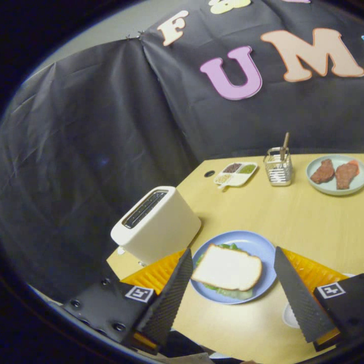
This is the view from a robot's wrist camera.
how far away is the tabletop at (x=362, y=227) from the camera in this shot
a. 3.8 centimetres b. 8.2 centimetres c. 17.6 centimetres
c. 17.6 centimetres
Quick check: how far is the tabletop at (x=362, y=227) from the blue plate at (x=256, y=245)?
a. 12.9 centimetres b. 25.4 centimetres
b. 25.4 centimetres
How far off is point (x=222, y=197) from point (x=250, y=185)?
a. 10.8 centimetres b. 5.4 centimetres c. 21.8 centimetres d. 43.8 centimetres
a. 10.8 centimetres
